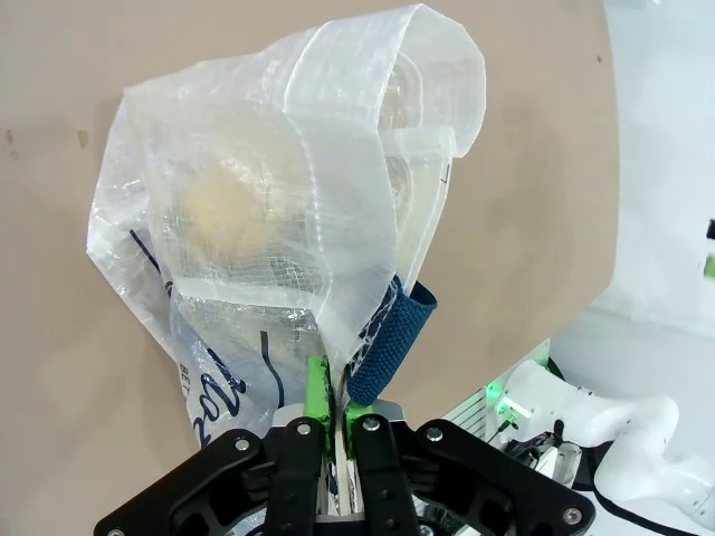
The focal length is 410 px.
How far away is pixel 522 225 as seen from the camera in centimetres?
49.2

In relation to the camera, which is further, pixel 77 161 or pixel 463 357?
pixel 463 357

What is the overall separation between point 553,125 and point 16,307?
630mm

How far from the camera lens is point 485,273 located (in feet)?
1.545

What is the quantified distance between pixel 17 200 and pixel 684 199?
53.25 inches

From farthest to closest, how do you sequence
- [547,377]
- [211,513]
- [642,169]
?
[642,169], [547,377], [211,513]

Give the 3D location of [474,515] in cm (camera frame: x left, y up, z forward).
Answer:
(-3.1, -6.4, 9.1)

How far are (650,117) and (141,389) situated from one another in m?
1.324

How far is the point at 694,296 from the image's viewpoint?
0.890 meters

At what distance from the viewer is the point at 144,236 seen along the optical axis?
0.864 feet

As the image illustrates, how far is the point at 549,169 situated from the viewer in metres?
0.503

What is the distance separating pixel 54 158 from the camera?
214mm

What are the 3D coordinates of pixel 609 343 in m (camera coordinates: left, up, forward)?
(-0.863, -0.238, 1.187)

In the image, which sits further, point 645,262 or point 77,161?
point 645,262

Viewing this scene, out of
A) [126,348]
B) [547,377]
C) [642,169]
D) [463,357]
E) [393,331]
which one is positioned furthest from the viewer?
[642,169]

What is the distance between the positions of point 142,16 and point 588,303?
2.557ft

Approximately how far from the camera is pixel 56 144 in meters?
0.212

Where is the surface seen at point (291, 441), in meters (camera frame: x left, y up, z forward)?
(0.017, -0.044, 0.099)

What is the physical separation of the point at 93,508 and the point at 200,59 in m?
0.399

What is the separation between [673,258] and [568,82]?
803 millimetres

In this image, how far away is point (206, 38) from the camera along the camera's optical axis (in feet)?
0.814

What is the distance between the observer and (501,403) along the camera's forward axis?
809mm

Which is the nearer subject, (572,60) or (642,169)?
(572,60)
